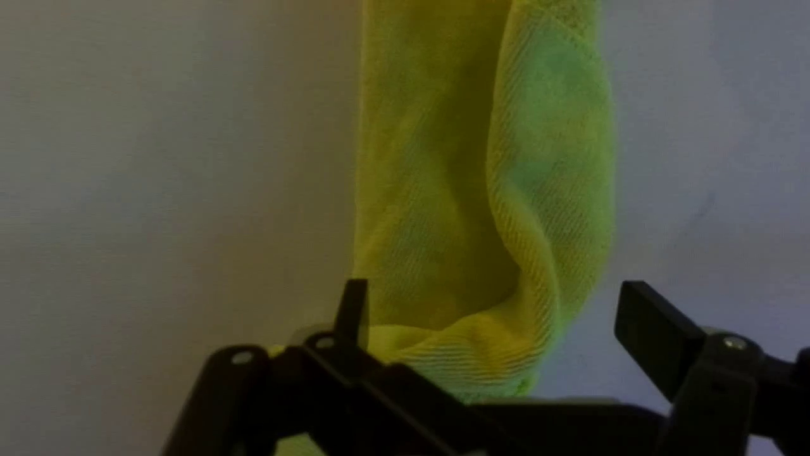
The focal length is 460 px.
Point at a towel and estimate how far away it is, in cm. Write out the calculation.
Location: (485, 227)
Edges: (356, 200), (613, 200)
Size in the image = 613 - 356 = 257 px
True size ≈ 10.5 cm
Depth = focal length · true size / size in the image = 460 · 10.5 / 257 = 18.8 cm
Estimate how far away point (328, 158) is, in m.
0.227
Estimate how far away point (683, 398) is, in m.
0.089
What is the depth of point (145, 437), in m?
0.259
